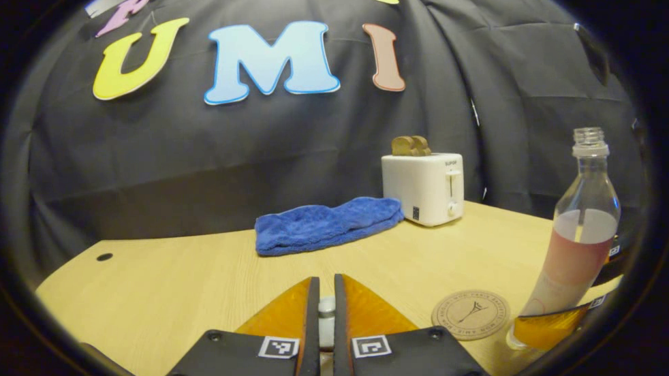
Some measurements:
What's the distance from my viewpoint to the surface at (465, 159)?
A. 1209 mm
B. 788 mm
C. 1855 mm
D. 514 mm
B
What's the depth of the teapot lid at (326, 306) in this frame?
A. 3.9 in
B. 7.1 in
A
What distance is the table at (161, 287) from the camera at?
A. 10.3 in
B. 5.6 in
A
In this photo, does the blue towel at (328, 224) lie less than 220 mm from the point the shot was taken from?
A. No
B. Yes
A
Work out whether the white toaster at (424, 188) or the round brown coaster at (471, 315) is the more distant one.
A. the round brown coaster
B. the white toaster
B
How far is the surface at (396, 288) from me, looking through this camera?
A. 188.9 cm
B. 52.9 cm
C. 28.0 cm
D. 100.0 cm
C
